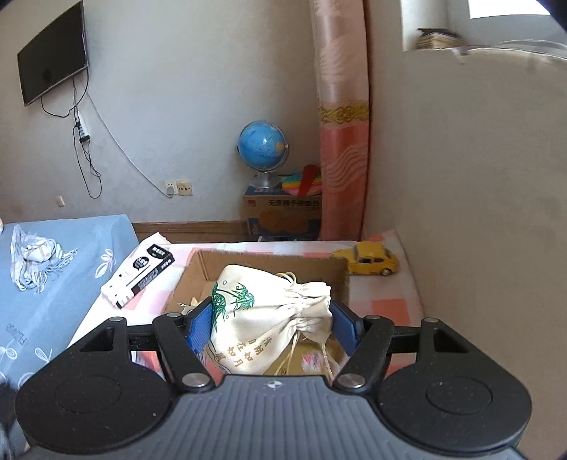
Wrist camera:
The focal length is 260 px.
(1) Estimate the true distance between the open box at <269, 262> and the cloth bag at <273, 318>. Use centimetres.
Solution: 26.0 centimetres or so.
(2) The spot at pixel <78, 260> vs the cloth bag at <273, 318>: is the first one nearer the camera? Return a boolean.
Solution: false
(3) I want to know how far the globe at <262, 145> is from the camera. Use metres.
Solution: Somewhere near 0.976 metres.
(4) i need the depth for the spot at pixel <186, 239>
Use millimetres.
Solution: About 1481 millimetres.
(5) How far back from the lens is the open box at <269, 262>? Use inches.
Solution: I'd estimate 15.1 inches.
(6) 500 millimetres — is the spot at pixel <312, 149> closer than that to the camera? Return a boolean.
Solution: false
